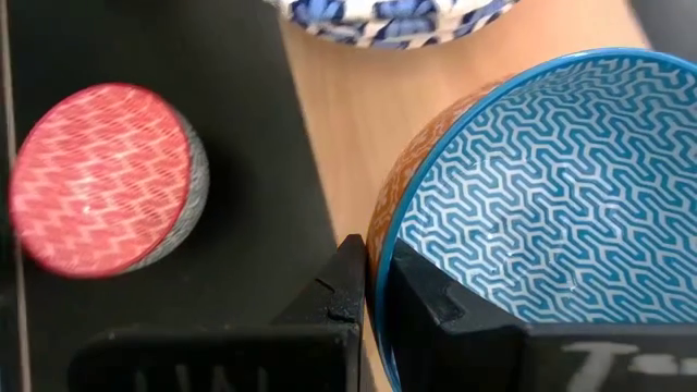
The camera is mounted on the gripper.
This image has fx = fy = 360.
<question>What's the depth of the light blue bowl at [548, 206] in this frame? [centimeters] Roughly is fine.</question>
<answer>Estimated at 13 centimeters.</answer>
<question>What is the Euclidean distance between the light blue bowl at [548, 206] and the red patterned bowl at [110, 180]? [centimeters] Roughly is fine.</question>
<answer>They're about 28 centimeters apart.</answer>
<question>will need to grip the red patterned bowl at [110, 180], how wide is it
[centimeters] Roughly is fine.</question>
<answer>My estimate is 12 centimeters.</answer>
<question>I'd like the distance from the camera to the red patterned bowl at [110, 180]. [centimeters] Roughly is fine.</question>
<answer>Estimated at 26 centimeters.</answer>
